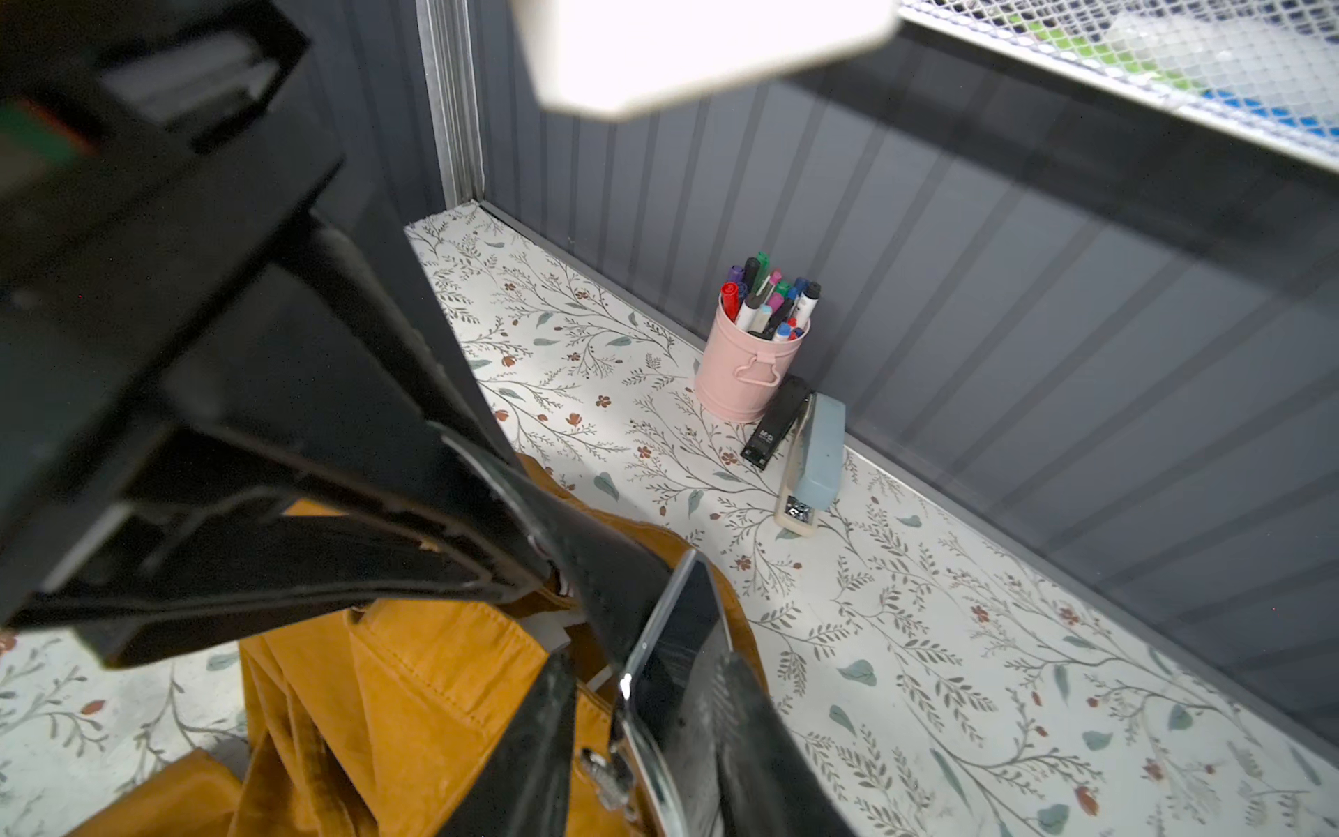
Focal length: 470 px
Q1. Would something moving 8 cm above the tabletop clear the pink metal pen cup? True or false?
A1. False

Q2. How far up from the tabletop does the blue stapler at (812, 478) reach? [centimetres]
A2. 6.3

